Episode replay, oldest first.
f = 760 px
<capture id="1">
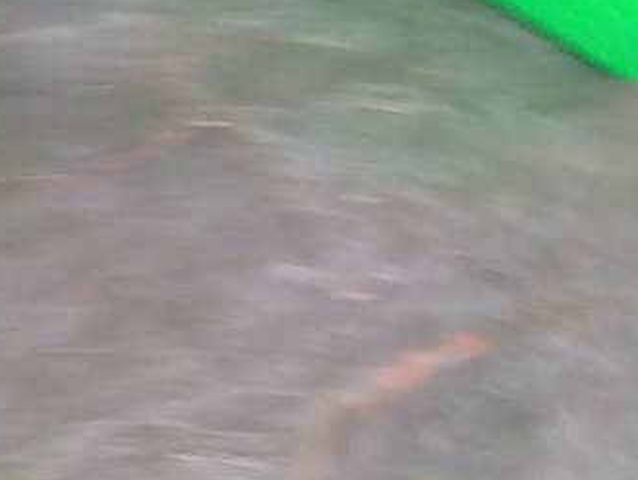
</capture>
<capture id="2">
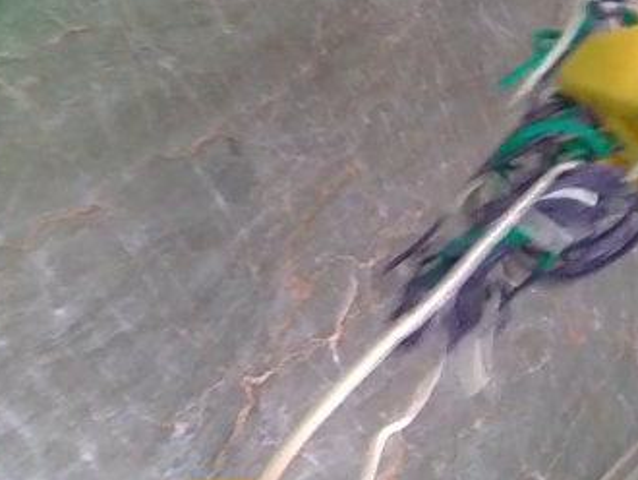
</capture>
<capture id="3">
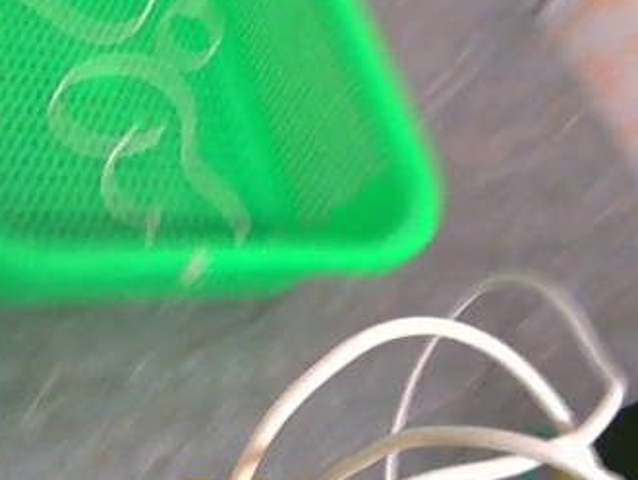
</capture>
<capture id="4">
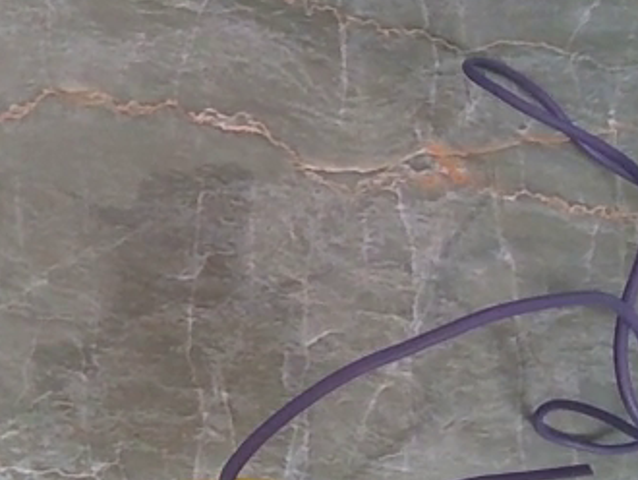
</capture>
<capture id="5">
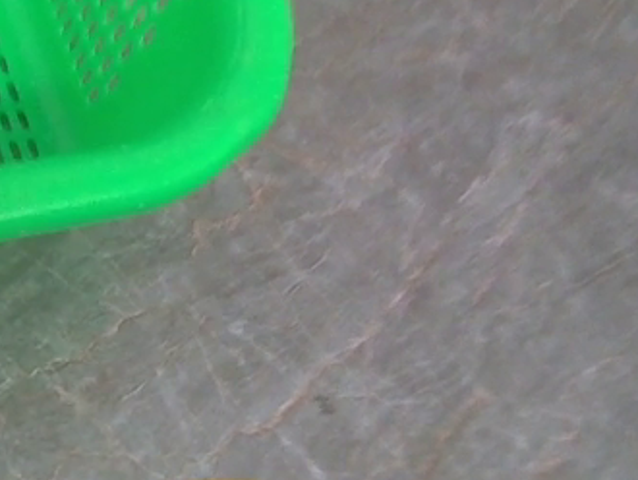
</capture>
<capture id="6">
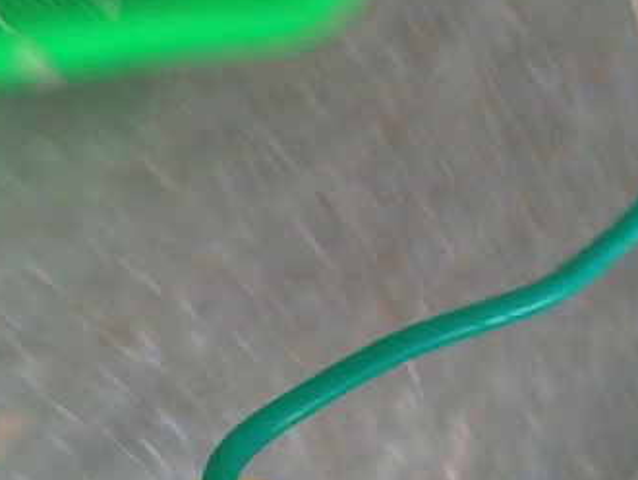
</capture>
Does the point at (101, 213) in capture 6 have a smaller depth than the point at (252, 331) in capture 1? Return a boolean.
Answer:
False
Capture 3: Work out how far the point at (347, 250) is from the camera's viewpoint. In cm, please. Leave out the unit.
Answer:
34.4
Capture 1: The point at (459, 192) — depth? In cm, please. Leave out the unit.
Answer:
28.1
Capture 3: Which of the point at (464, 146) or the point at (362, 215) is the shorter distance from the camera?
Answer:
point at (362, 215)
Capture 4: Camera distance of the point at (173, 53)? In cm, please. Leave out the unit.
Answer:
14.2
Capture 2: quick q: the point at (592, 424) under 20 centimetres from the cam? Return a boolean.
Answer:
False
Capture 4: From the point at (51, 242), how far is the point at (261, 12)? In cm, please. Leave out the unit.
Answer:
5.9
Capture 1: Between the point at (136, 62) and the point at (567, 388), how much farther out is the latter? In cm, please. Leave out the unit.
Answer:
11.2
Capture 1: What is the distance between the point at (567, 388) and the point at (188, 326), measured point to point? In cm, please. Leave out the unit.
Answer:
17.5
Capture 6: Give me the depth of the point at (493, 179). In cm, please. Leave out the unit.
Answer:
46.1
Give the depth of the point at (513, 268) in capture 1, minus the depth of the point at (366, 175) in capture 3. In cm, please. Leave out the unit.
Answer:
-12.0
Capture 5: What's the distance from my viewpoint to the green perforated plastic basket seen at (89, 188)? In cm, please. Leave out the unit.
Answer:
15.1
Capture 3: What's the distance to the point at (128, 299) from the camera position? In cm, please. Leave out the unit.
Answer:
38.4
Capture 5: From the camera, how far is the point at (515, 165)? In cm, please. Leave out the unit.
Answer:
37.4
